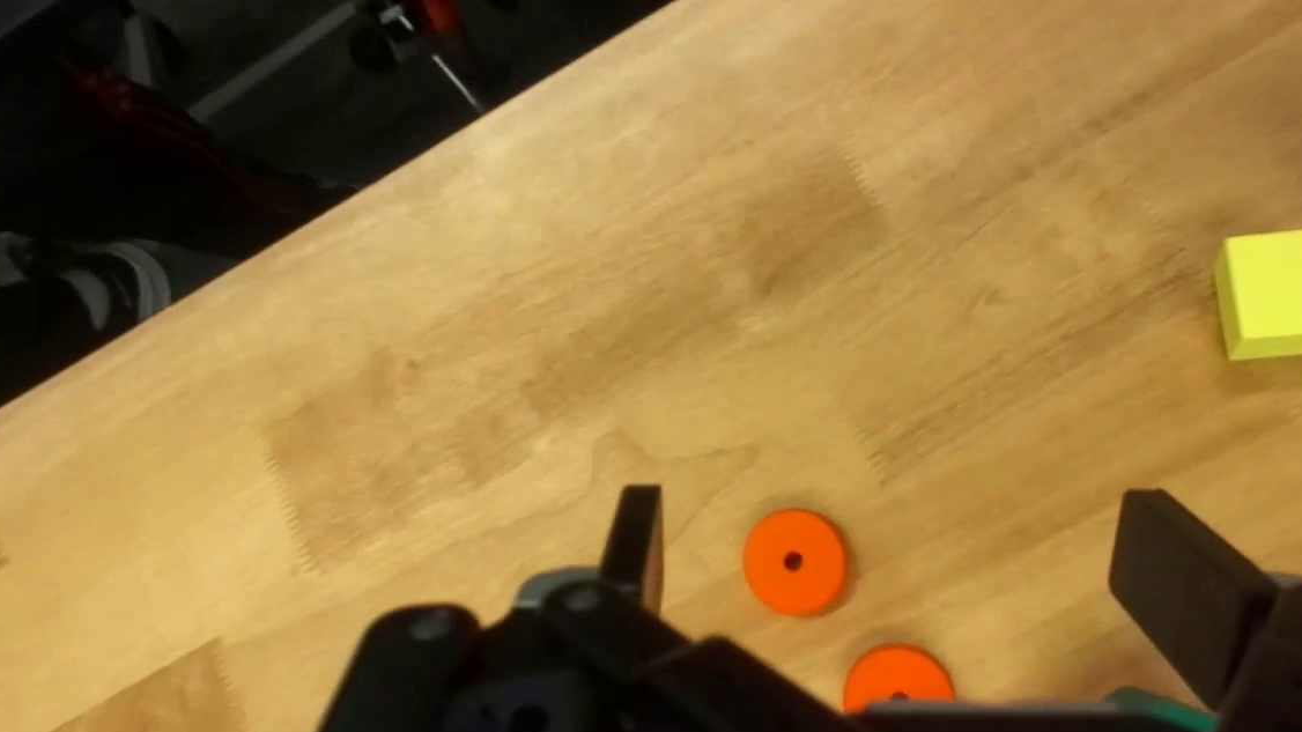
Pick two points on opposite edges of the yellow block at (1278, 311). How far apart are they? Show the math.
Physical size ≈ 4.0 cm
Edges: (1266, 234), (1285, 355)
Apparent size = √((1285 − 1266)² + (355 − 234)²) = 122 px
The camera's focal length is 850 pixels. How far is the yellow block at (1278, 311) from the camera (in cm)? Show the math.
Depth = focal length × physical size / apparent size = 850 × 4.0 / 122 = 27.9 cm
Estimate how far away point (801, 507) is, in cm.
31.2
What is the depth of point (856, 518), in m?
0.31
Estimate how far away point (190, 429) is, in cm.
36.8
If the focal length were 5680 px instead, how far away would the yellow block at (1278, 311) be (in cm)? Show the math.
Depth = focal length × physical size / apparent size = 5680 × 4.0 / 122 = 186.2 cm
